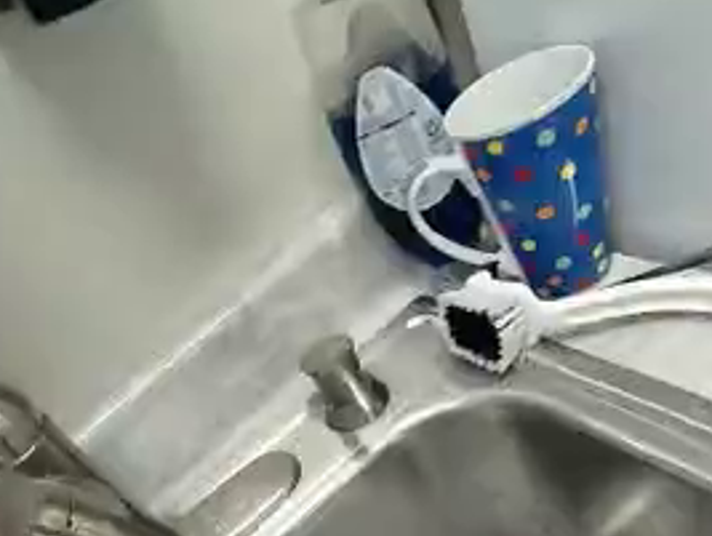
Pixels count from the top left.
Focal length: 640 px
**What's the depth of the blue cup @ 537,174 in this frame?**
around 17.3 inches

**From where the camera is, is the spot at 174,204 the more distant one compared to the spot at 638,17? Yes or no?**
yes

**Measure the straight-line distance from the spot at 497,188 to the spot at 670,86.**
around 4.0 inches

